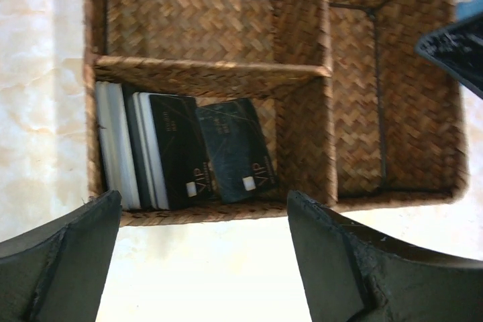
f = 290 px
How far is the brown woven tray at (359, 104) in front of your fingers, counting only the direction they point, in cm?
About 14.5 cm along the axis.
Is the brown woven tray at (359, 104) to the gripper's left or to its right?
Right, that's it.
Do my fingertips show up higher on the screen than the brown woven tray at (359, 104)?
No.
